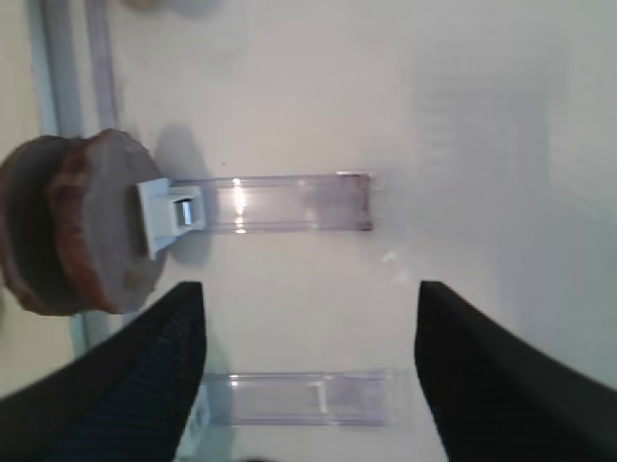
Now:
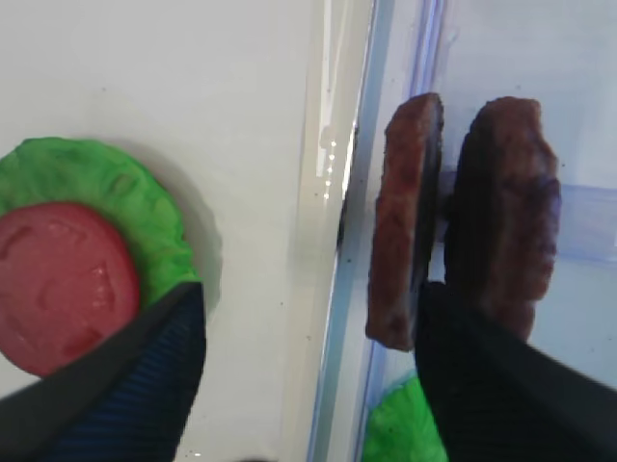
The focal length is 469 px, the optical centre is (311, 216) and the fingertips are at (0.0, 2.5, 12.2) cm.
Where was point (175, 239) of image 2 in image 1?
out of view
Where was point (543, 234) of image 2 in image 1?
[67, 222]
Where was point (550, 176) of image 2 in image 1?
[72, 185]
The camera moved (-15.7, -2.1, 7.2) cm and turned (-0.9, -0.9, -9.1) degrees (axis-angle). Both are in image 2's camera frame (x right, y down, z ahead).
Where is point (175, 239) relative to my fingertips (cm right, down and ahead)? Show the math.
Match in image 1: out of view, so can't triangulate
Depth by eye ≈ 21.2 cm
Right of the camera = (x − centre x) × depth / focal length = (175 − 311) × 21.2 / 469 = -6.1 cm
Down from the camera = (y − centre y) × depth / focal length = (239 − 216) × 21.2 / 469 = 1.0 cm
Offset = (right, down, depth) − fingertips = (-6.1, 1.0, 21.2) − (0.0, 2.5, 12.2) = (-6.1, -1.5, 9.0) cm
Between the fingers? no
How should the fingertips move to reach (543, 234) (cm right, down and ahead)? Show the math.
Match in image 1: (67, 222)
Lens distortion: small
With the camera's turn undone = (67, 222) rotated by (0.9, 0.9, 9.1) degrees = (79, 177)
Shift in x = 79 − 543 = -464 px
Pixels from centre = 79 − 311 = -232 px
Depth = (focal length × move right − pixels from centre × move ahead) / shift = (469 × (-15.7) − (-232) × 7.2) / (-464) = (-7363.3 − (-1670.4)) / (-464) = -5692.9 / (-464) = 12.3 cm
Right of the camera = (x − centre x) × depth / focal length = (543 − 311) × 12.3 / 469 = 6.1 cm
Down from the camera = (y − centre y) × depth / focal length = (234 − 216) × 12.3 / 469 = 0.5 cm
Offset = (right, down, depth) − fingertips = (6.1, 0.5, 12.3) − (0.0, 2.5, 12.2) = (6.1, -2.0, 0.1) cm
Between the fingers? no
